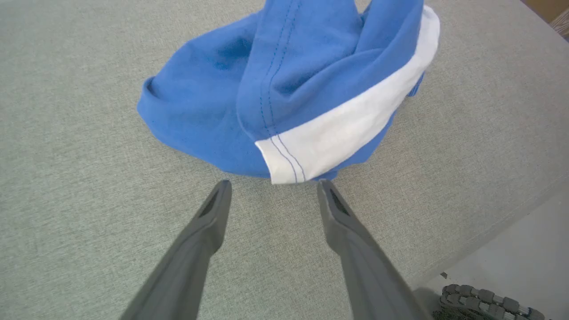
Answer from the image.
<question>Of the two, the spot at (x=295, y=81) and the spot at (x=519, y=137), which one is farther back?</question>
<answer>the spot at (x=519, y=137)</answer>
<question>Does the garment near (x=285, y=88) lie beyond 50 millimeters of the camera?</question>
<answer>yes</answer>
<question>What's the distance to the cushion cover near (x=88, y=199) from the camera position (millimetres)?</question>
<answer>156 millimeters</answer>
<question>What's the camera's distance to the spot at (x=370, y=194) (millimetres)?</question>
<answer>186 millimeters</answer>
